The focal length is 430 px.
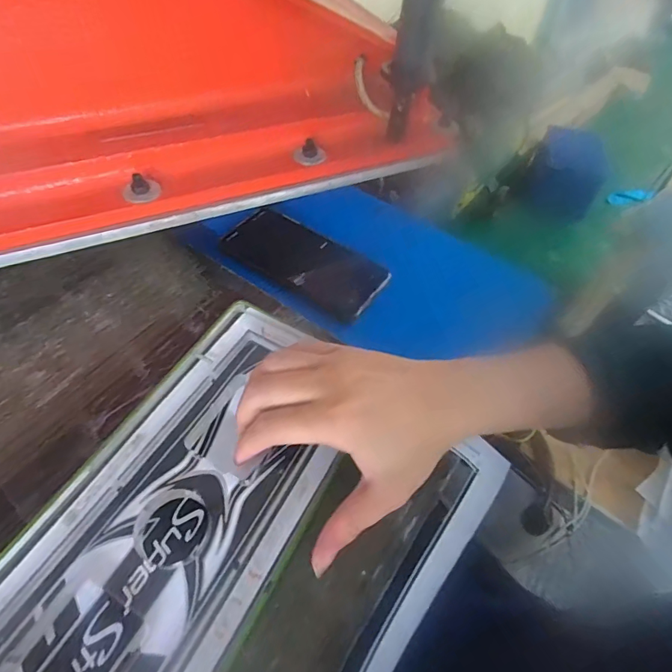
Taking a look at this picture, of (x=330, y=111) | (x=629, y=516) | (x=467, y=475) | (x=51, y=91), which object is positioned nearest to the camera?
(x=467, y=475)

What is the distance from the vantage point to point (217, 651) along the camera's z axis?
0.721 feet

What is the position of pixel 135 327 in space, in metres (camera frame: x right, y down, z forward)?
(-0.164, -0.007, 0.351)

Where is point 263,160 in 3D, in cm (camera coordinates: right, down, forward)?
(-6.5, -15.7, 38.4)

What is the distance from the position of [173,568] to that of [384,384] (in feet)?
0.522

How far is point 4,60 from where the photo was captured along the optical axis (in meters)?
0.311

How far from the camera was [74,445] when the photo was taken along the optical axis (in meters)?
0.294

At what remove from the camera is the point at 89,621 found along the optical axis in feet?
0.756

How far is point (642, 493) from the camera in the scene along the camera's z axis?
0.572 meters

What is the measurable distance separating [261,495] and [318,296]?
190 millimetres

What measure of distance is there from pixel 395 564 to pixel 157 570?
13.8 centimetres

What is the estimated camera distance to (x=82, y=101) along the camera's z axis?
1.151 ft

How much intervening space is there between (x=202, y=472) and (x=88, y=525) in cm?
6.8

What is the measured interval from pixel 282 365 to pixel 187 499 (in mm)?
105

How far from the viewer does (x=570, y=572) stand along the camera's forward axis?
0.621 m

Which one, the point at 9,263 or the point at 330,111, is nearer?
the point at 9,263

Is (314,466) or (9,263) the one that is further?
(9,263)

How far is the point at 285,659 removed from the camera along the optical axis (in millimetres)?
228

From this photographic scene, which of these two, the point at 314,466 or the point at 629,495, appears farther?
the point at 629,495

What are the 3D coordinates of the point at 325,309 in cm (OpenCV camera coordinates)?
(-1.0, -2.4, 38.9)

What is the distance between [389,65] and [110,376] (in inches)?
13.58

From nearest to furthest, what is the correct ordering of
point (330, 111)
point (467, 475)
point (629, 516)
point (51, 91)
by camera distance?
point (467, 475) → point (51, 91) → point (330, 111) → point (629, 516)

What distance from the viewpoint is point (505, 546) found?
2.137 ft
